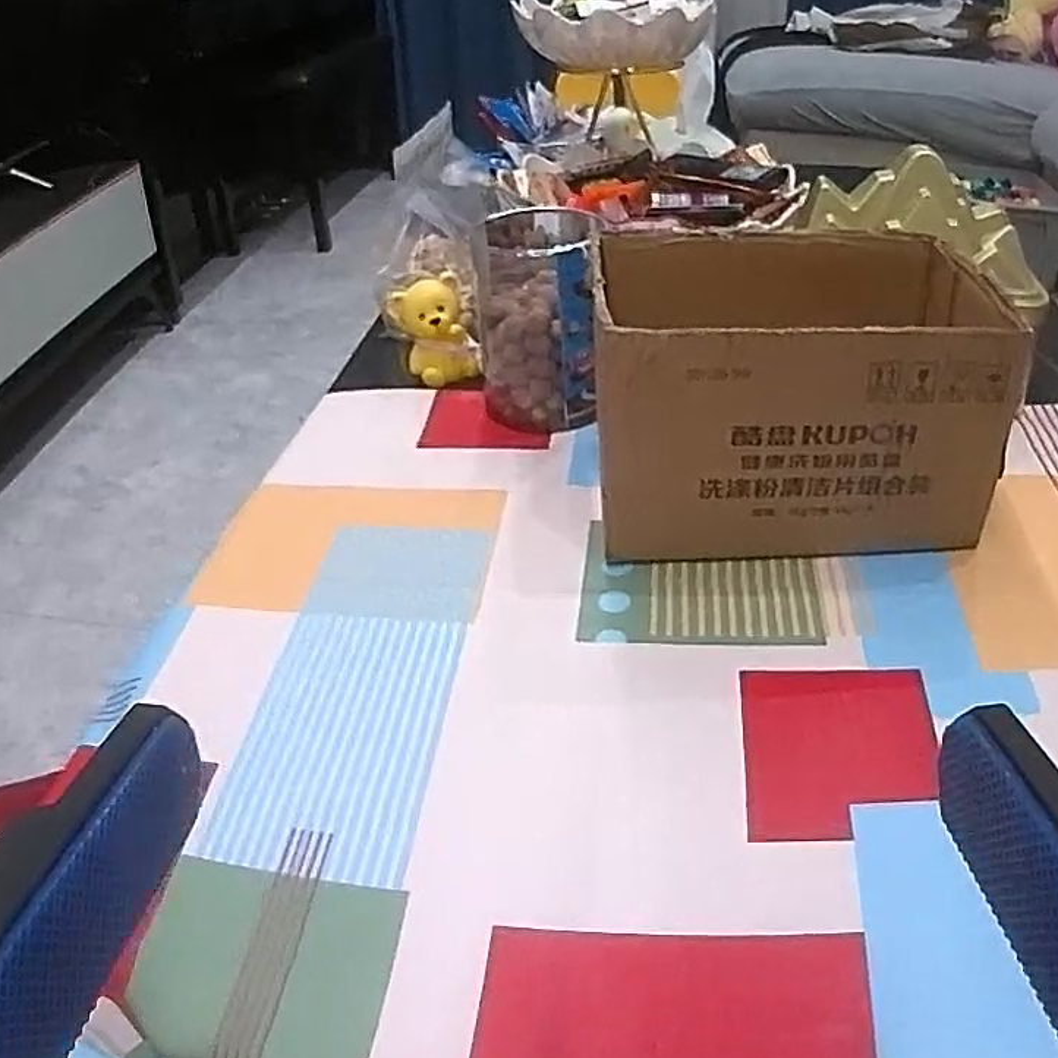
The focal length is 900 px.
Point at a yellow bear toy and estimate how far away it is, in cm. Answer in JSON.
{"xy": [428, 309], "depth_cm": 69.3}
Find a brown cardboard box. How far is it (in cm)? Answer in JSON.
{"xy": [794, 394], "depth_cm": 45.7}
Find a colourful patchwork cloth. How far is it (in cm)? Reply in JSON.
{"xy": [566, 997], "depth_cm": 30.3}
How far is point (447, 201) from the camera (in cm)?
80.3
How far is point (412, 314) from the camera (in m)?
0.696
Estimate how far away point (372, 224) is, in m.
2.420
